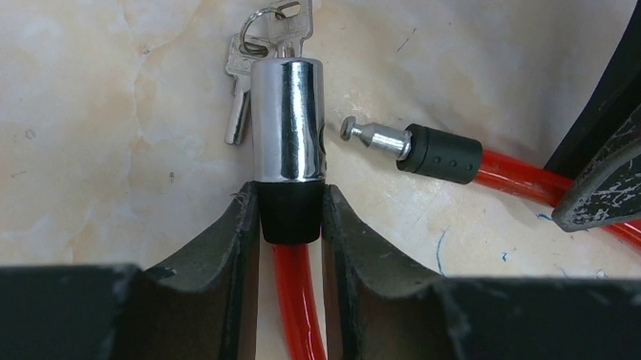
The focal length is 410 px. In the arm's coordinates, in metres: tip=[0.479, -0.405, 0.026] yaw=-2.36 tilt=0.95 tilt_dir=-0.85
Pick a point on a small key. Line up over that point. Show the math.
Small key: at (289, 31)
Where the gripper would land: (292, 194)
Error right in the image ≈ -0.001 m
Error up in the image ≈ 0.059 m
Image right, in the arm's axes = (cos(yaw), sin(yaw)) = (cos(-2.36), sin(-2.36)) = (-0.710, -0.704)
Image up, in the arm's axes = (-sin(yaw), cos(yaw)) = (0.704, -0.710)
Move = error right * image right + error up * image up = -0.001 * (-0.710, -0.704) + 0.059 * (0.704, -0.710) = (0.042, -0.041) m
New position = tip + move = (0.479, -0.405) + (0.042, -0.041) = (0.521, -0.446) m
Distance to move = sqrt(0.042^2 + (-0.041)^2) = 0.059 m
Already lined up (within 0.02 m)? 0.059 >= 0.02, so no
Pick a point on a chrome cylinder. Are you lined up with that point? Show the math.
Chrome cylinder: at (287, 78)
Where the gripper would land: (292, 194)
Error right in the image ≈ -0.004 m
Error up in the image ≈ 0.036 m
Image right, in the arm's axes = (cos(yaw), sin(yaw)) = (cos(-2.36), sin(-2.36)) = (-0.710, -0.704)
Image up, in the arm's axes = (-sin(yaw), cos(yaw)) = (0.704, -0.710)
Move = error right * image right + error up * image up = -0.004 * (-0.710, -0.704) + 0.036 * (0.704, -0.710) = (0.028, -0.023) m
New position = tip + move = (0.479, -0.405) + (0.028, -0.023) = (0.507, -0.428) m
Distance to move = sqrt(0.028^2 + (-0.023)^2) = 0.036 m
Lined up (within 0.02 m)? 0.036 >= 0.02, so no
